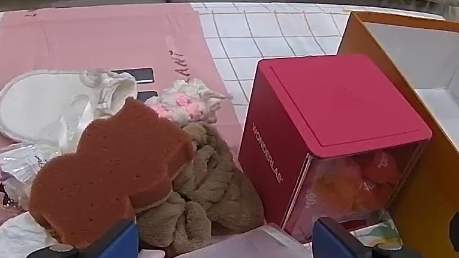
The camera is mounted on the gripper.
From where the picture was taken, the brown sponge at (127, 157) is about 12.0 in away.
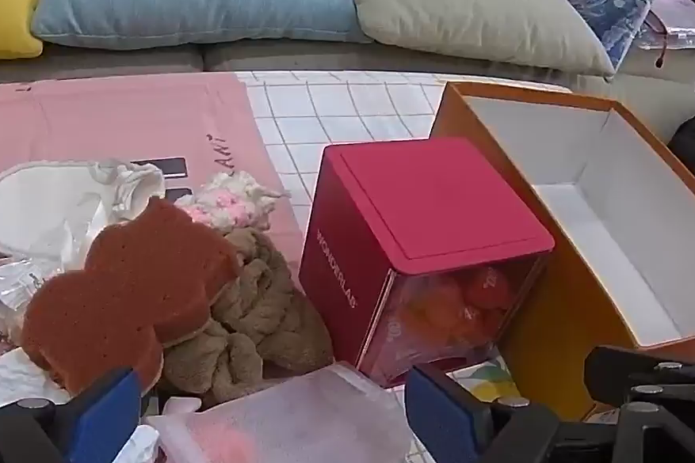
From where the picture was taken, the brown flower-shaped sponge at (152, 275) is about 12.1 in away.
